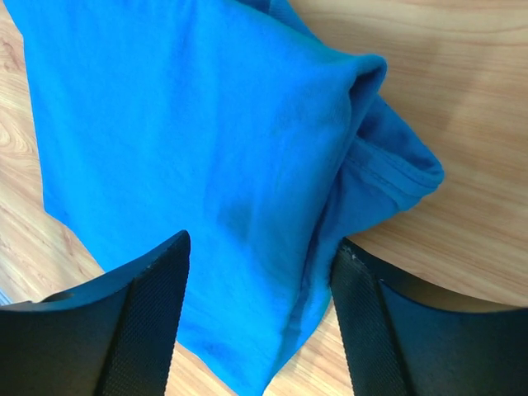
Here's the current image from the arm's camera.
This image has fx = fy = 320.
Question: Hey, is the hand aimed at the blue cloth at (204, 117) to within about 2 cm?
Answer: No.

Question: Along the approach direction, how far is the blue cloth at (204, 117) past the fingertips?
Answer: Roughly 42 mm.

